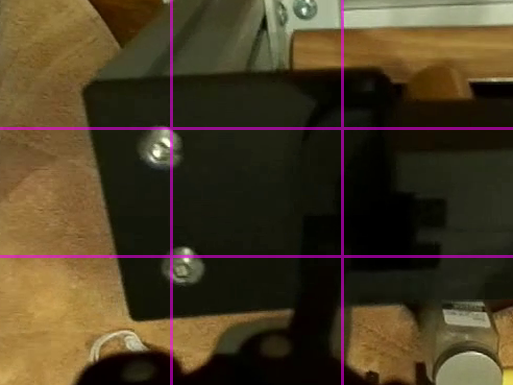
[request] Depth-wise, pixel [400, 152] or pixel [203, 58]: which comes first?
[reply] Pixel [400, 152] is closer to the camera.
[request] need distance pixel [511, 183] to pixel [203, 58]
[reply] Straight line: 0.114 meters.
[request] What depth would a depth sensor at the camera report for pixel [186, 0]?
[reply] 0.371 meters.
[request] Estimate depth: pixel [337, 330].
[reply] Looks like 0.131 meters.
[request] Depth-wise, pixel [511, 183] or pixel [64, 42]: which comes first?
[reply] Pixel [511, 183], it seems.
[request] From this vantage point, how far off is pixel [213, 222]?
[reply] Approximately 0.246 meters.
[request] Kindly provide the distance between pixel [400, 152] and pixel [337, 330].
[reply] Approximately 0.070 meters.
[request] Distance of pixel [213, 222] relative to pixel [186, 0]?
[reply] Around 0.160 meters, point to point.
